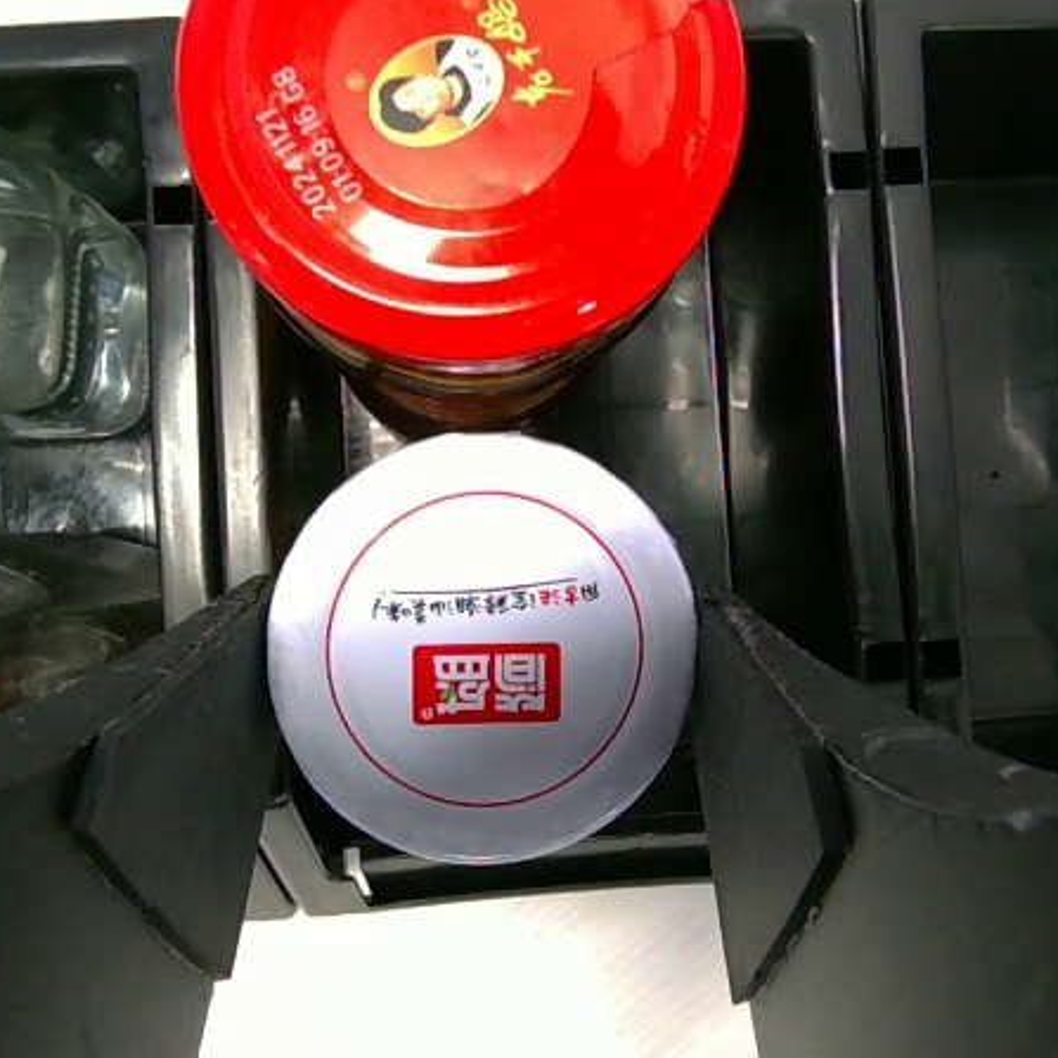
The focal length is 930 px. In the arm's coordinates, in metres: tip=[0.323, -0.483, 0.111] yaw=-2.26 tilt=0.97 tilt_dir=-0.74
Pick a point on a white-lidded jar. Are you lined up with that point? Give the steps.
White-lidded jar: at (484, 626)
Spot straight below the gripper: (488, 603)
Error right in the picture ≈ -0.002 m
Error up in the picture ≈ -0.002 m
Picture right, in the arm's axes = (cos(yaw), sin(yaw)) = (cos(-2.26), sin(-2.26)) = (-0.636, -0.772)
Picture up, in the arm's axes = (-sin(yaw), cos(yaw)) = (0.772, -0.636)
Move = error right × picture right + error up × picture up = -0.002 × (-0.636, -0.772) + (-0.002) × (0.772, -0.636) = (0.000, 0.003) m
New position = tip + move = (0.323, -0.483) + (0.000, 0.003) = (0.323, -0.480) m
Distance to move = √(0.000² + 0.003²) = 0.003 m
Lined up (within 0.02 m)? 0.003 < 0.02, so yes
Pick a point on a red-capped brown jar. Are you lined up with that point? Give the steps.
Red-capped brown jar: at (462, 128)
Spot straight below the gripper: (488, 603)
Error right in the picture ≈ -0.005 m
Error up in the picture ≈ 0.053 m
Picture right, in the arm's axes = (cos(yaw), sin(yaw)) = (cos(-2.26), sin(-2.26)) = (-0.636, -0.772)
Picture up, in the arm's axes = (-sin(yaw), cos(yaw)) = (0.772, -0.636)
Move = error right × picture right + error up × picture up = -0.005 × (-0.636, -0.772) + 0.053 × (0.772, -0.636) = (0.044, -0.030) m
New position = tip + move = (0.323, -0.483) + (0.044, -0.030) = (0.367, -0.513) m
Distance to move = √(0.044² + (-0.030)²) = 0.053 m
Lined up (within 0.02 m)? 0.053 ≥ 0.02, so no
